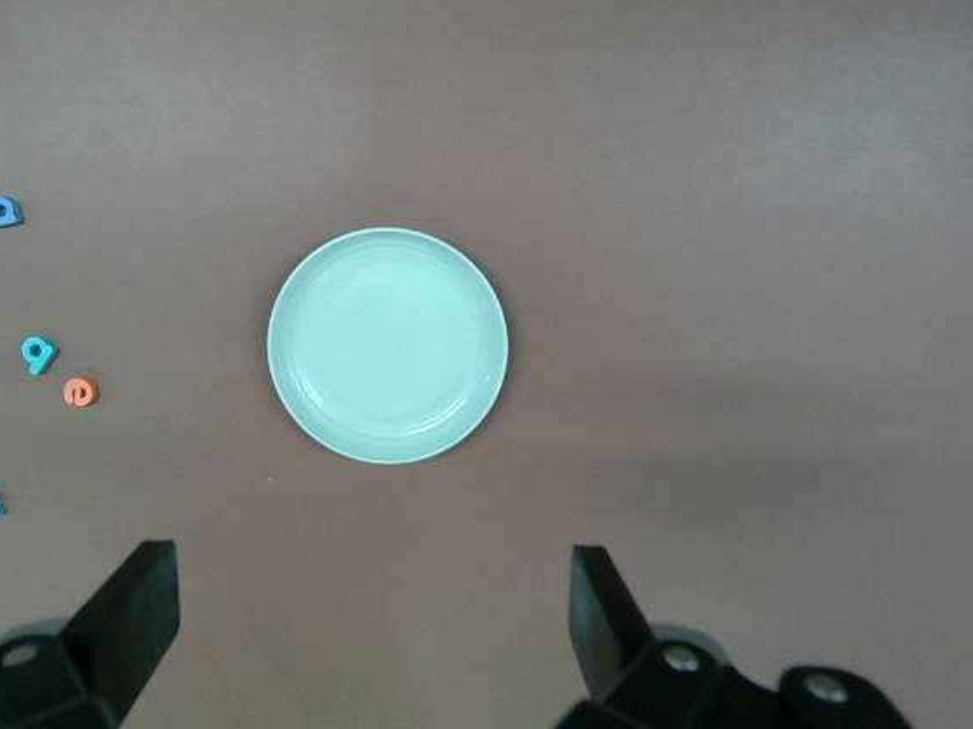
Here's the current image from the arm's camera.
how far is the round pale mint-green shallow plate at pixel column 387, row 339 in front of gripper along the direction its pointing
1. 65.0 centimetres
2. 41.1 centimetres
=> 2
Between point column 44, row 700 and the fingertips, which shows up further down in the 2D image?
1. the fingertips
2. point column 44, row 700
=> 2
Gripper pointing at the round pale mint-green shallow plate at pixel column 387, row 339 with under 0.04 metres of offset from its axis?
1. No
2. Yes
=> 2
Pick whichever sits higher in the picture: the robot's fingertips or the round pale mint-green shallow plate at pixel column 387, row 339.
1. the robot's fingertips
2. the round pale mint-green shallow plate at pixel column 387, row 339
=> 2
